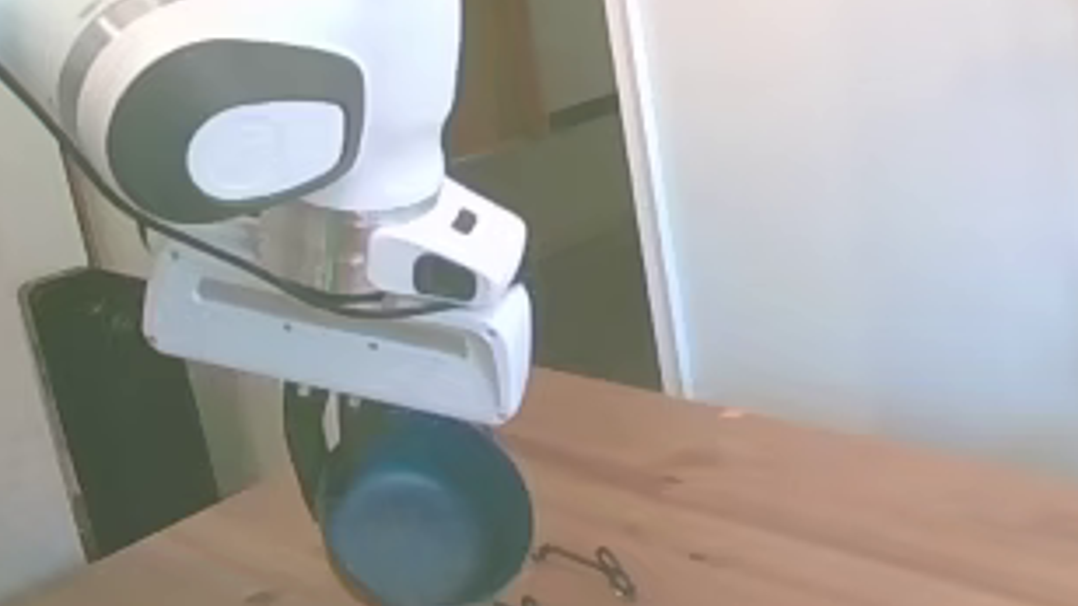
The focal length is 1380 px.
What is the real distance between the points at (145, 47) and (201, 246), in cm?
16.6
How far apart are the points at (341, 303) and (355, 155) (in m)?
0.101
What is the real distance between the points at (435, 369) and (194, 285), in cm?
12.9
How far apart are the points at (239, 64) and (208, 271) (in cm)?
17.7
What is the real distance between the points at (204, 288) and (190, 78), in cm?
19.0
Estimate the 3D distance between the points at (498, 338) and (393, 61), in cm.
15.3
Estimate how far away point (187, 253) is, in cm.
69.2
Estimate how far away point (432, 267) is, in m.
0.663
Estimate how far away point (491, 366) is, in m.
0.702
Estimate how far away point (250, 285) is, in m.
0.700
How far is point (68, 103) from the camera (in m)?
0.565
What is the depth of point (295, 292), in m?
0.685
